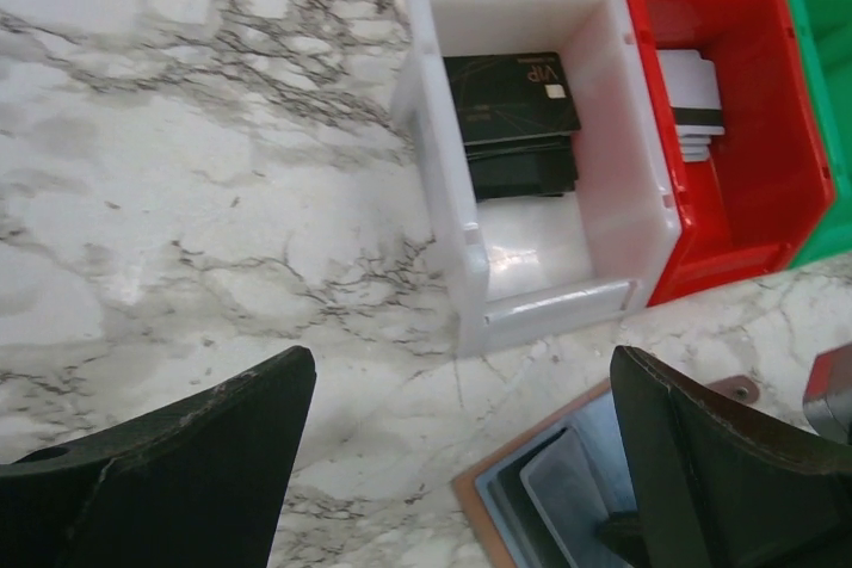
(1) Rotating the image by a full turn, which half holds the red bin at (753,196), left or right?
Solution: Right
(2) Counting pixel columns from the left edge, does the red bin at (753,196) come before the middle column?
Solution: No
